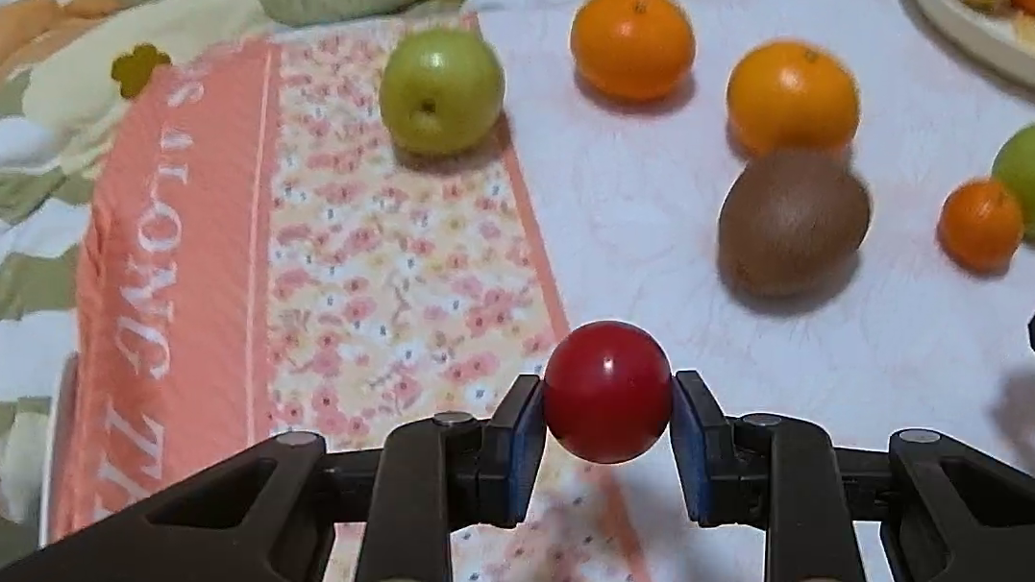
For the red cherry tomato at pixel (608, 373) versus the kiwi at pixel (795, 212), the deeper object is the kiwi.
